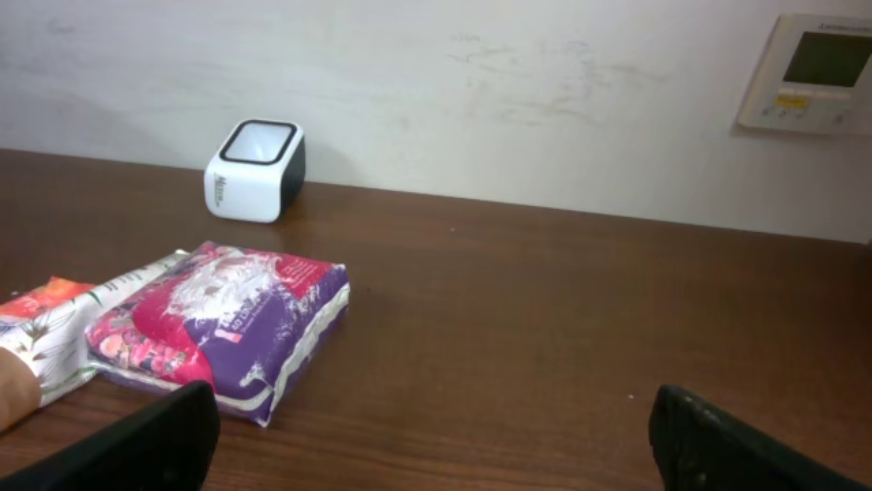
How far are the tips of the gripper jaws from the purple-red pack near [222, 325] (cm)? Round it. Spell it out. Twenty-two centimetres.
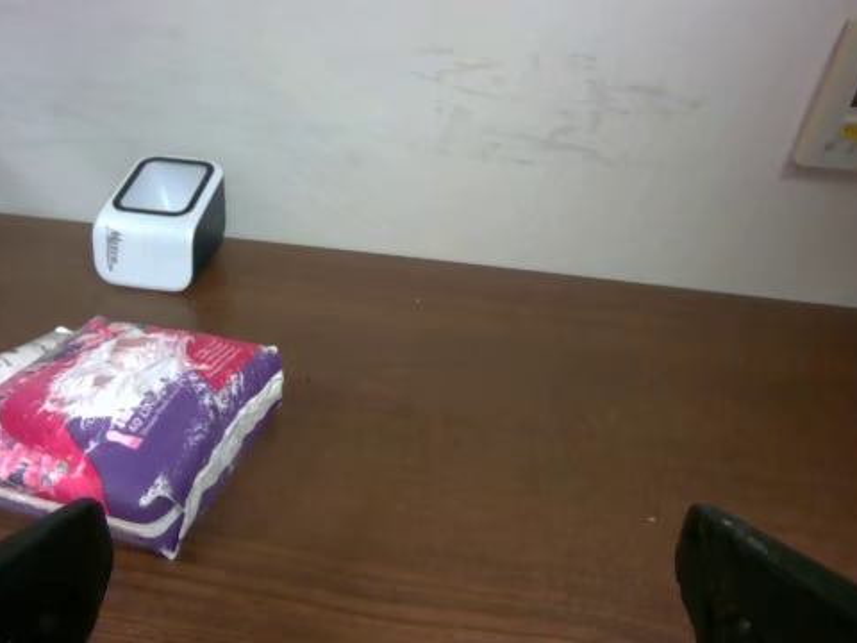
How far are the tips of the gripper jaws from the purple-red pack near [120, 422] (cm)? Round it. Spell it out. Twenty-two centimetres.
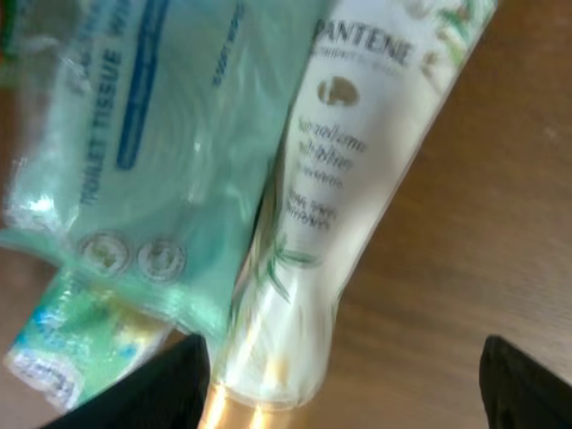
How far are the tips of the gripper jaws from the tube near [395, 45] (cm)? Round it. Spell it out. Eight centimetres.
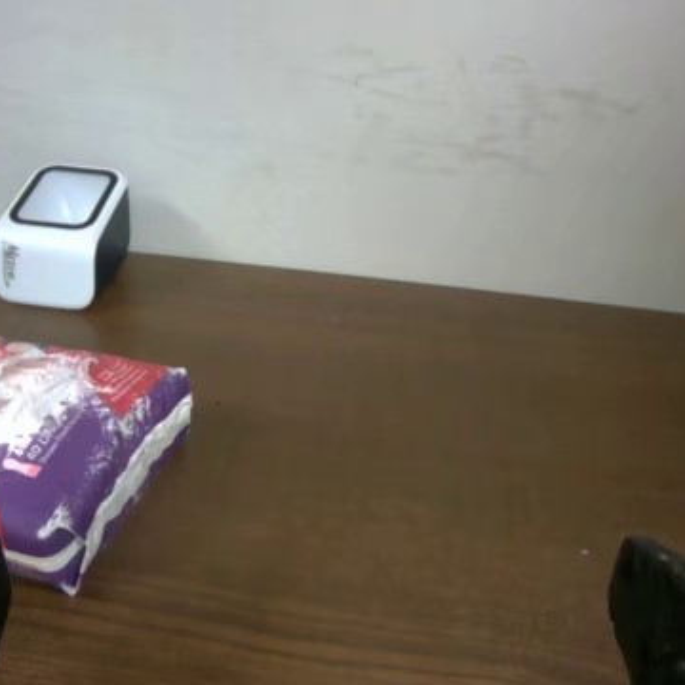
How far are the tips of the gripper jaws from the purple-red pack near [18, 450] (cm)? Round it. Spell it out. Twenty-two centimetres.
